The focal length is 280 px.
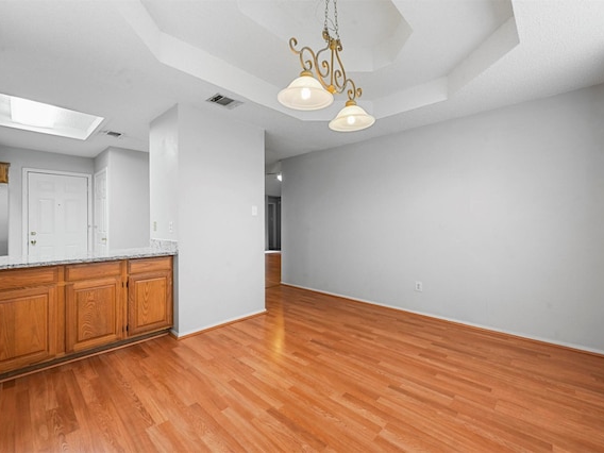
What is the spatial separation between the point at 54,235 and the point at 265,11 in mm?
5222

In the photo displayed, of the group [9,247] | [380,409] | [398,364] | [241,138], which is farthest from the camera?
[9,247]

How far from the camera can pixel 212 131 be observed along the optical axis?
3.25 m

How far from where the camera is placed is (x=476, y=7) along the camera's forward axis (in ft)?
6.55

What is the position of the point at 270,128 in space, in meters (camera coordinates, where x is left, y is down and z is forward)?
(0.43, -1.31, 3.77)

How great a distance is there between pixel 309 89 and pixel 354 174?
288cm

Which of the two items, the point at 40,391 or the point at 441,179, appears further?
the point at 441,179

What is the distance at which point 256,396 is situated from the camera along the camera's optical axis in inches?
78.4

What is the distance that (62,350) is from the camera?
2.37m

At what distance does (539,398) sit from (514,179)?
6.91ft

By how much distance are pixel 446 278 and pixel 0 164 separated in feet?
22.1

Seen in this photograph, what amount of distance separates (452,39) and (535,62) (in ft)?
2.14

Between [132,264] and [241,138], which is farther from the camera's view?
[241,138]

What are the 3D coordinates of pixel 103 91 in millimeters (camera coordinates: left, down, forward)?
(1956, -1322, 2744)

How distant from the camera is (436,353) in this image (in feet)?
8.91

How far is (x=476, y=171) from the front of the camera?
336cm

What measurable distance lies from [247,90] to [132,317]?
8.32ft

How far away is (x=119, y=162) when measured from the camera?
4684 mm

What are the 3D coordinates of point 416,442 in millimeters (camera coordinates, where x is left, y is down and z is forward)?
(-628, 1196, 1592)

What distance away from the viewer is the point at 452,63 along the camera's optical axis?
106 inches

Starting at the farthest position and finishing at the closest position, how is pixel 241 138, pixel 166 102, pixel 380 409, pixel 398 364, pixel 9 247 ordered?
pixel 9 247
pixel 241 138
pixel 166 102
pixel 398 364
pixel 380 409

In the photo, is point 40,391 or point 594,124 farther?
point 594,124

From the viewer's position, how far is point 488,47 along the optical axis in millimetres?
2325
